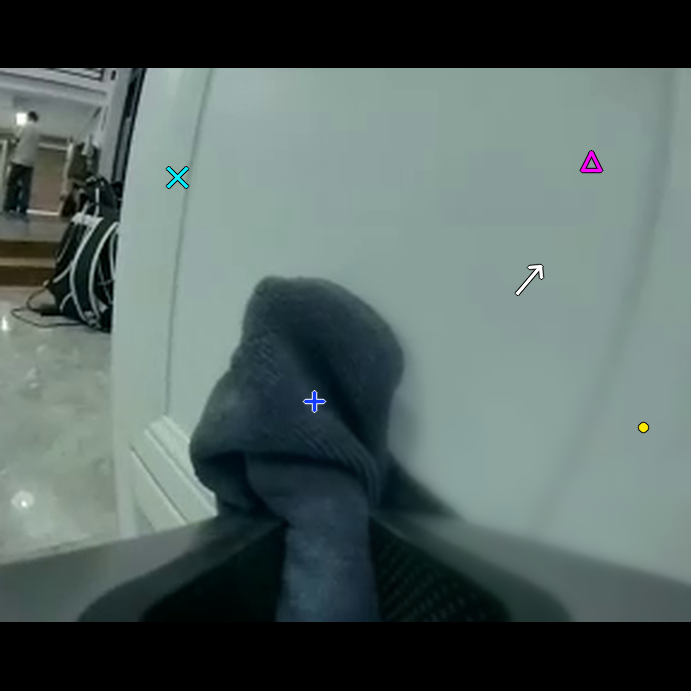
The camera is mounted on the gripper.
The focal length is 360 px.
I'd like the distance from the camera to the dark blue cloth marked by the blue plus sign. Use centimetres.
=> Approximately 8.0 centimeters
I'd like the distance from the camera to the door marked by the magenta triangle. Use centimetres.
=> Approximately 5.9 centimeters
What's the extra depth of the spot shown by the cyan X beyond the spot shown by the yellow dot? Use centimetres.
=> Approximately 10.4 centimeters
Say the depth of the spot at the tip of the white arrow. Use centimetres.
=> Approximately 6.9 centimeters
